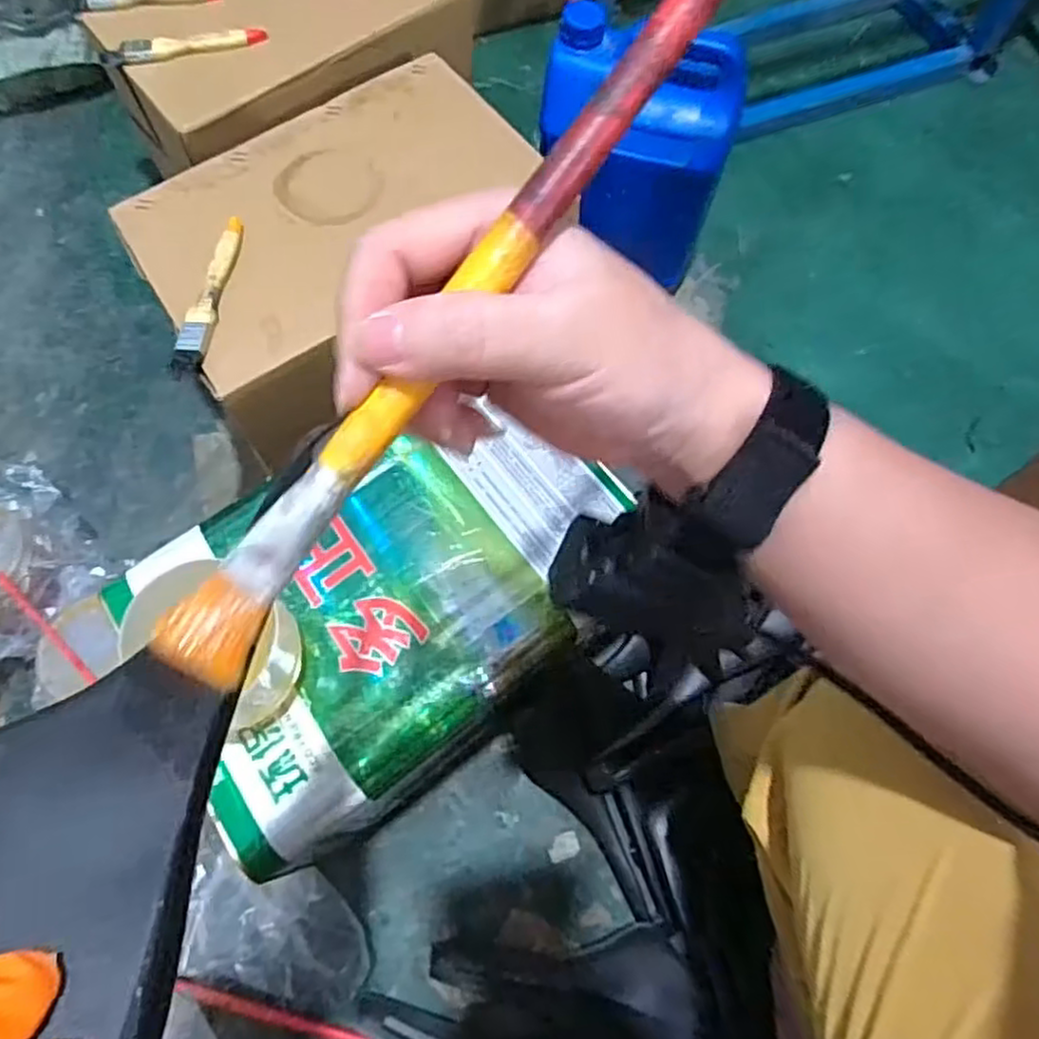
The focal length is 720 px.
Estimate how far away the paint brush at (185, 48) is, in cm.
73.7
